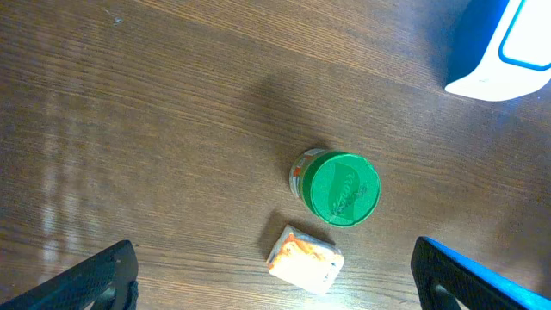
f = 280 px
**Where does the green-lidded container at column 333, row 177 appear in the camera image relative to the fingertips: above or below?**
The green-lidded container at column 333, row 177 appears above the fingertips in the camera image.

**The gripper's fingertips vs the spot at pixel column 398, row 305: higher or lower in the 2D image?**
The gripper's fingertips are higher in the 2D image.

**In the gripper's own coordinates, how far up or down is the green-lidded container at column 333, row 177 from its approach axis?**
It's 2.0 inches down.

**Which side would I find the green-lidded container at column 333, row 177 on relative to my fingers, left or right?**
Right.

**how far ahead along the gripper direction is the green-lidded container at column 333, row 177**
I'd say 5.4 inches.

